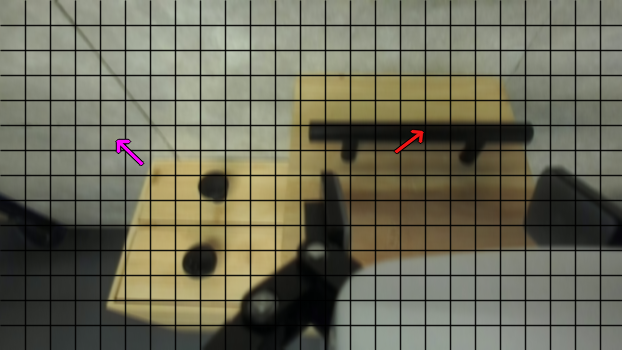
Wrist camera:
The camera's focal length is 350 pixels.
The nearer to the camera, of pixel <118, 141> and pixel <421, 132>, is pixel <421, 132>.
